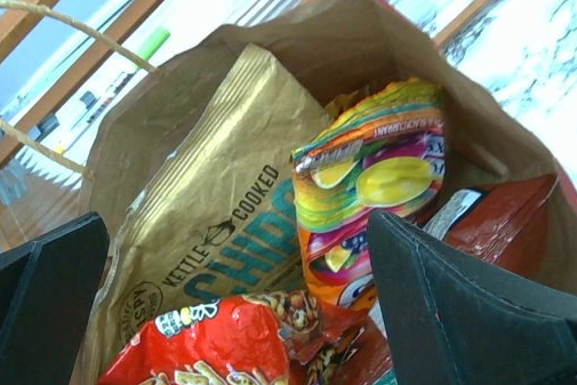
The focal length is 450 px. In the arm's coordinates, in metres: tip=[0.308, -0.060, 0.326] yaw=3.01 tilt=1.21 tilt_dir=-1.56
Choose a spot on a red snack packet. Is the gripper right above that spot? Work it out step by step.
Red snack packet: at (242, 347)
Going straight down, the gripper lands at: (322, 259)
Offset right in the image ~ -0.033 m
Offset up in the image ~ -0.047 m
Image right, in the arm's axes = (cos(yaw), sin(yaw)) = (cos(3.01), sin(3.01)) = (-0.991, 0.131)
Image up, in the arm's axes = (-sin(yaw), cos(yaw)) = (-0.131, -0.991)
Move = offset right * image right + offset up * image up = -0.033 * (-0.991, 0.131) + (-0.047) * (-0.131, -0.991) = (0.039, 0.042) m
Target = tip + move = (0.308, -0.060) + (0.039, 0.042) = (0.347, -0.018) m
Length of the move = sqrt(0.039**2 + 0.042**2) = 0.057 m
Lined up (within 0.02 m)? 0.057 >= 0.02, so no
